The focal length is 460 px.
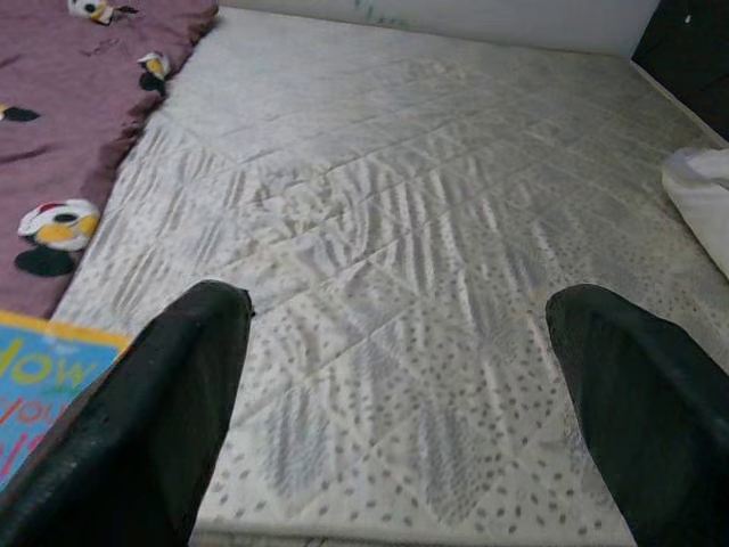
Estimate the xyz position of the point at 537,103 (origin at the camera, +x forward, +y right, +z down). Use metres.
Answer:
(1.091, 0.406, -0.397)

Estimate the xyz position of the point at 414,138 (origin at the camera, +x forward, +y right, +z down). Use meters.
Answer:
(0.891, 0.094, -0.255)

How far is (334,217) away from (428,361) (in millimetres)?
272

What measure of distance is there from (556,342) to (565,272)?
61.2cm

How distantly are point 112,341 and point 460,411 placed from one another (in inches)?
14.70

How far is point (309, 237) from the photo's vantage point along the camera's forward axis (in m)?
0.649

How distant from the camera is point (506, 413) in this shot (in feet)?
1.603

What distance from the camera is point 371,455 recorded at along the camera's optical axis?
439 mm

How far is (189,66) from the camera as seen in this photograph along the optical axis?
99.0cm

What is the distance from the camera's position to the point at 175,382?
65 millimetres

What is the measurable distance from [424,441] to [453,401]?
5.9cm

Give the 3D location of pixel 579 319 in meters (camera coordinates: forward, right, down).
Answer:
(0.091, 0.042, 0.010)

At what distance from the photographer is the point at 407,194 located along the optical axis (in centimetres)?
75.3

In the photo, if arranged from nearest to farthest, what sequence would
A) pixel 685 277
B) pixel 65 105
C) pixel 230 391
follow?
pixel 230 391 < pixel 685 277 < pixel 65 105

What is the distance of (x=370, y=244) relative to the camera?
2.147 feet

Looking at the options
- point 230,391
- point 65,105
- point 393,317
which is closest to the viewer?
point 230,391

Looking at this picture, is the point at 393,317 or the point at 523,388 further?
the point at 393,317

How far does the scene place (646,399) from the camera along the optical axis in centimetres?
7.1

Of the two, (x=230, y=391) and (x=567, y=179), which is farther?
(x=567, y=179)

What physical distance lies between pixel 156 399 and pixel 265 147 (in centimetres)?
78.9

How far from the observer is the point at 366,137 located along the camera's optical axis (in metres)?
0.867

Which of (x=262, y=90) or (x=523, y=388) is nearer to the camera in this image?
(x=523, y=388)

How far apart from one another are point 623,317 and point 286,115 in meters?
0.887
